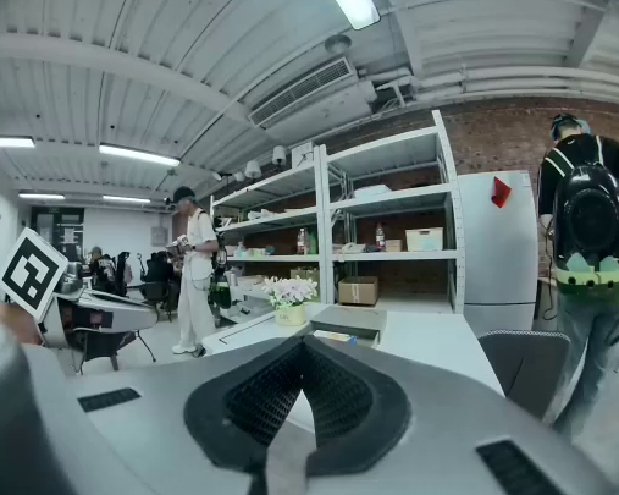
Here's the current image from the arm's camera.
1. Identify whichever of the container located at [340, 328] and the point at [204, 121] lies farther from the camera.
point at [204, 121]
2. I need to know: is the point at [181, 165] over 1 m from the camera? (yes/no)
Yes.
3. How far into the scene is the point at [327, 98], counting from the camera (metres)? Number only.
1.53
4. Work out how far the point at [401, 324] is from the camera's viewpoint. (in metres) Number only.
0.63
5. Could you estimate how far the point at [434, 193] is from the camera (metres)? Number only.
1.07
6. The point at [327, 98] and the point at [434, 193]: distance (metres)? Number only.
1.37
